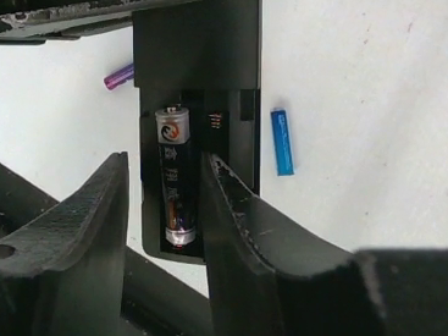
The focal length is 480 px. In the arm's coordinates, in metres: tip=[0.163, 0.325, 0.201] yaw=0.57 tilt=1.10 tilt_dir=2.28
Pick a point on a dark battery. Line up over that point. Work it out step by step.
Dark battery: at (177, 153)
Where the gripper would land: (163, 165)
Offset right in the picture ≈ 0.006 m
Offset up in the picture ≈ 0.003 m
Picture right, in the arm's axes = (cos(yaw), sin(yaw)) = (cos(0.57), sin(0.57)) = (0.842, 0.540)
Picture up, in the arm's axes = (-sin(yaw), cos(yaw)) = (-0.540, 0.842)
Move = offset right * picture right + offset up * picture up = 0.006 * (0.842, 0.540) + 0.003 * (-0.540, 0.842) = (0.003, 0.006) m
Goal = tip + move = (0.163, 0.325) + (0.003, 0.006) = (0.166, 0.331) m
Distance to move = sqrt(0.003^2 + 0.006^2) = 0.007 m
Already lined up (within 0.02 m)? 0.007 < 0.02, so yes
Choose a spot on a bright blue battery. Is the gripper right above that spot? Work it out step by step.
Bright blue battery: at (286, 168)
Where the gripper would land: (163, 165)
Offset right in the picture ≈ 0.031 m
Offset up in the picture ≈ 0.012 m
Picture right, in the arm's axes = (cos(yaw), sin(yaw)) = (cos(0.57), sin(0.57)) = (0.842, 0.540)
Picture up, in the arm's axes = (-sin(yaw), cos(yaw)) = (-0.540, 0.842)
Move = offset right * picture right + offset up * picture up = 0.031 * (0.842, 0.540) + 0.012 * (-0.540, 0.842) = (0.020, 0.027) m
Goal = tip + move = (0.163, 0.325) + (0.020, 0.027) = (0.183, 0.352) m
Distance to move = sqrt(0.020^2 + 0.027^2) = 0.034 m
Lined up (within 0.02 m)? 0.034 >= 0.02, so no
